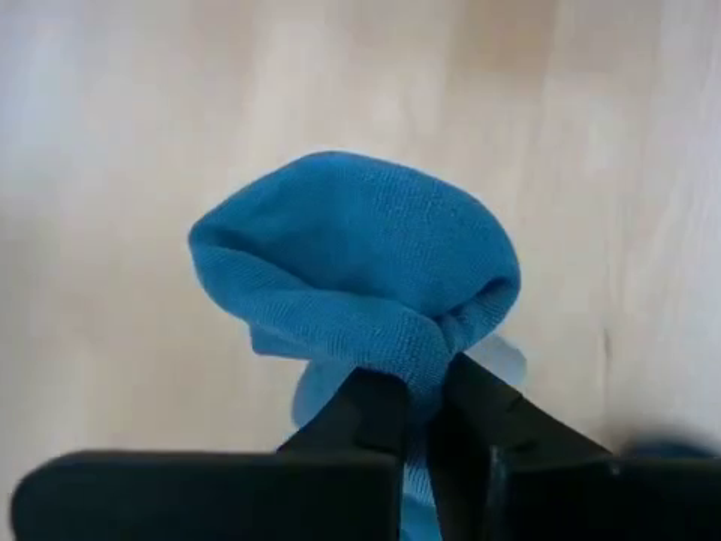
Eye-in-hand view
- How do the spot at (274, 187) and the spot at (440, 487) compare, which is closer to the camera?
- the spot at (440, 487)
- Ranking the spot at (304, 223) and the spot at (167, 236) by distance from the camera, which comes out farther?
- the spot at (167, 236)
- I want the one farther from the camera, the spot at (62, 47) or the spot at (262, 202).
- the spot at (62, 47)
